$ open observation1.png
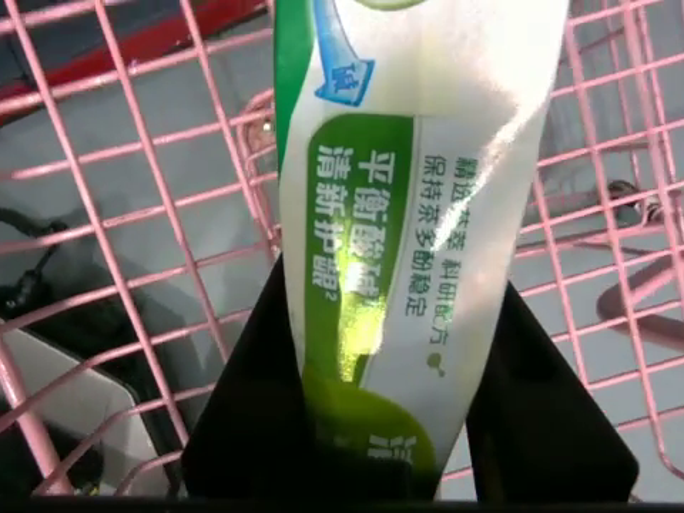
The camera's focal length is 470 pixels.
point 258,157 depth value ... 66 cm.
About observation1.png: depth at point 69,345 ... 57 cm.
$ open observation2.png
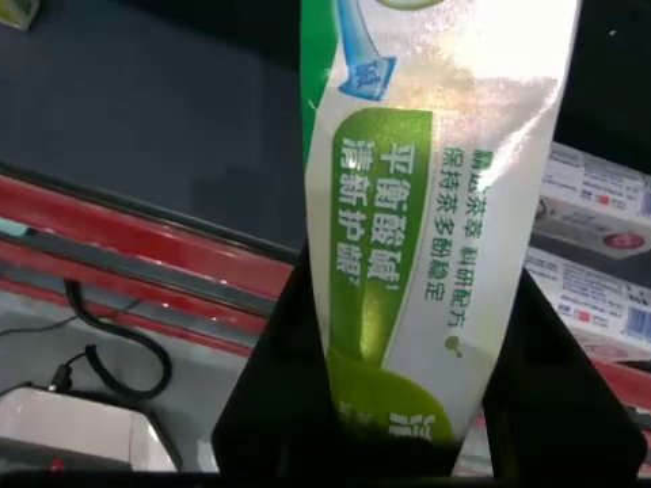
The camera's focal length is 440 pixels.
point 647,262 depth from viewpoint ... 36 cm.
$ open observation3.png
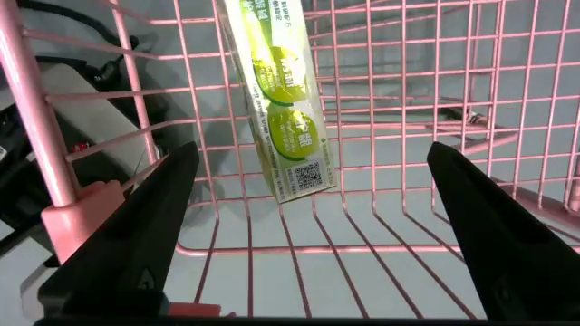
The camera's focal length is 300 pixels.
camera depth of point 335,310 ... 93 cm.
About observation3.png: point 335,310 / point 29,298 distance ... 79 cm.
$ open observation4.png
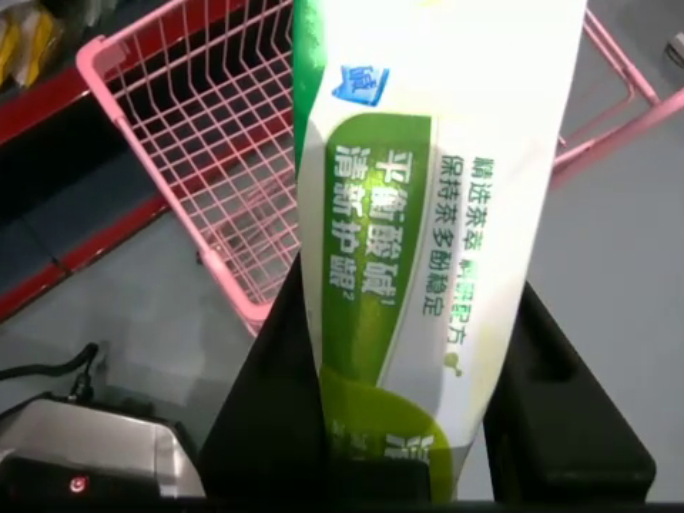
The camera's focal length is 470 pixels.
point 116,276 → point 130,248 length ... 7 cm.
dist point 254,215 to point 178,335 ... 32 cm.
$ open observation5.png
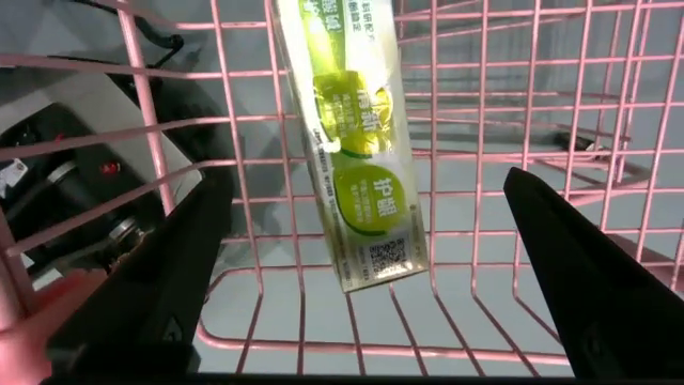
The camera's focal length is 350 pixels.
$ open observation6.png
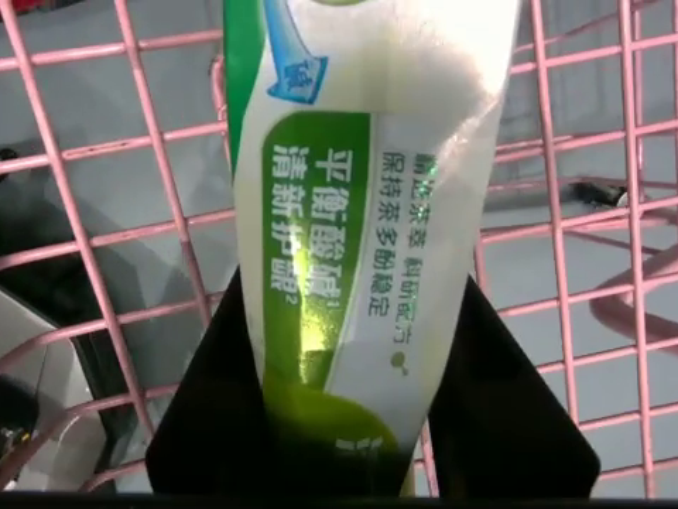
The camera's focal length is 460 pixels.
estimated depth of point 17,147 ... 66 cm.
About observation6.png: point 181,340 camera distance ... 70 cm.
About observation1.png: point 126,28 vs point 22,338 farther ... Point 126,28.
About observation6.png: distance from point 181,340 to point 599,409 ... 71 cm.
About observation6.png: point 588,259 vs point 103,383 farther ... Point 588,259.
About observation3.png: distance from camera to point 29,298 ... 66 cm.
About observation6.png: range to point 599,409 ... 82 cm.
